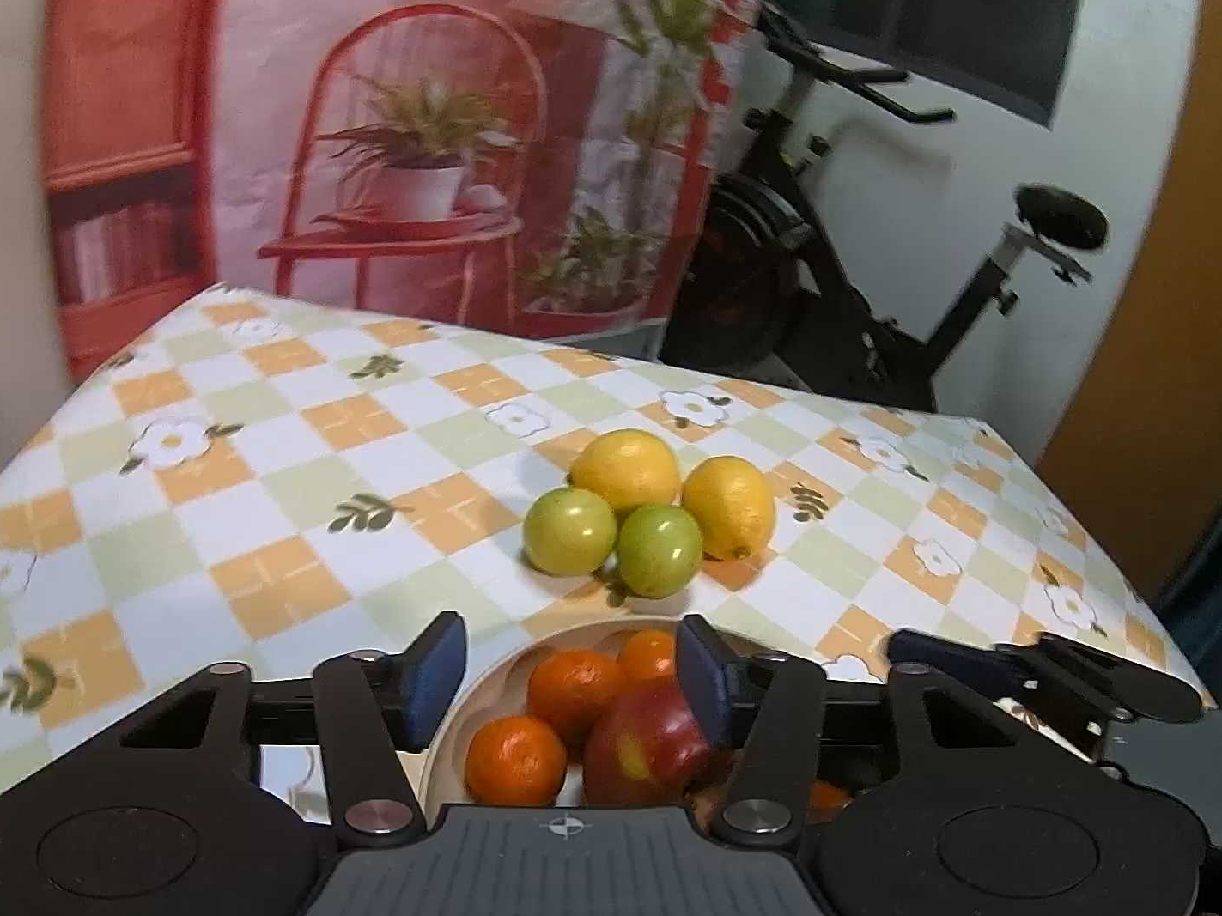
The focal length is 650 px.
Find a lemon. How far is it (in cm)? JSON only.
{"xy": [726, 494], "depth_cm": 34.6}
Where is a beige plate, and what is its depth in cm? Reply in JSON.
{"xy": [501, 691], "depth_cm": 24.4}
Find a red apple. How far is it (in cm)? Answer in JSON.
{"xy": [645, 749], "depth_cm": 18.4}
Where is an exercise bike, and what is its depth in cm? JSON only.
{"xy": [744, 312], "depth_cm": 143.0}
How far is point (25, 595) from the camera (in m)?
0.23
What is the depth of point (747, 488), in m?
0.35
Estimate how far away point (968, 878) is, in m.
0.04
